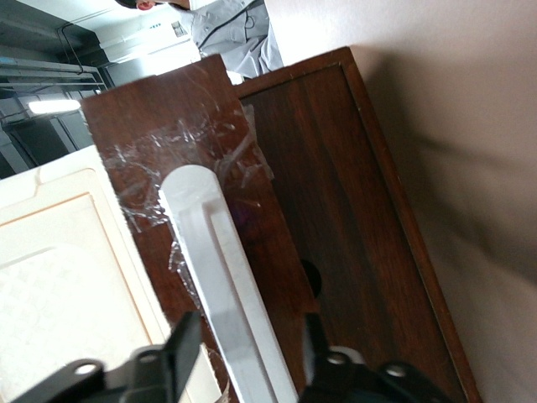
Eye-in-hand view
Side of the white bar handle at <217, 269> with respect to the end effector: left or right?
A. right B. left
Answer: B
